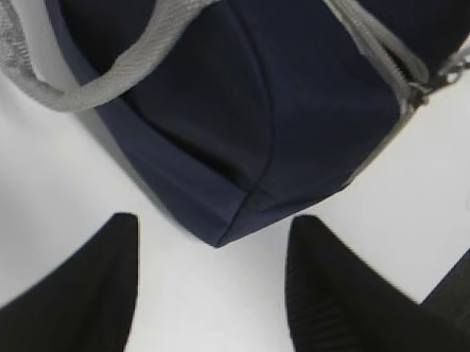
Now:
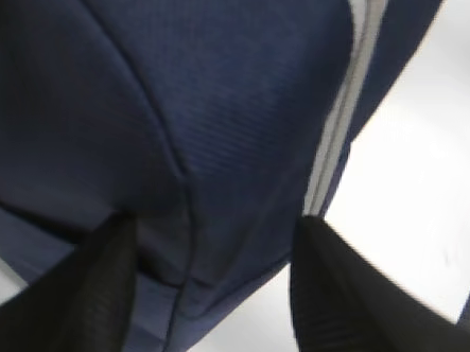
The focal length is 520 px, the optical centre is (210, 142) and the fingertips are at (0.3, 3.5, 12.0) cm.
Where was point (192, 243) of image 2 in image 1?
[265, 171]
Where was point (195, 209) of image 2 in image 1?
[273, 156]
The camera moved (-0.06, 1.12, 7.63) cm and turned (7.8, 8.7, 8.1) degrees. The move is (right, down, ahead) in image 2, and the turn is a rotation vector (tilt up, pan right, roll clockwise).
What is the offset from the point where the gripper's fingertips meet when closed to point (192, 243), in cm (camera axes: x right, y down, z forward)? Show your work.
In image 1: (265, 171)
Lens distortion: small
With the camera's turn undone = (265, 171) rotated by (-7.8, -8.7, -8.1) degrees = (195, 240)
Disparity in x = 195 − 192 = 3 px, too small to triangulate
Depth ≈ 11.2 cm
Right of the camera = (x − centre x) × depth ÷ focal length = (192 − 210) × 11.2 ÷ 520 = -0.4 cm
Down from the camera = (y − centre y) × depth ÷ focal length = (243 − 142) × 11.2 ÷ 520 = 2.2 cm
From the fingertips = (right, down, depth) − fingertips = (-0.4, 2.2, 11.2) − (0.3, 3.5, 12.0) = (-0.7, -1.3, -0.8) cm
Between the fingers? maybe
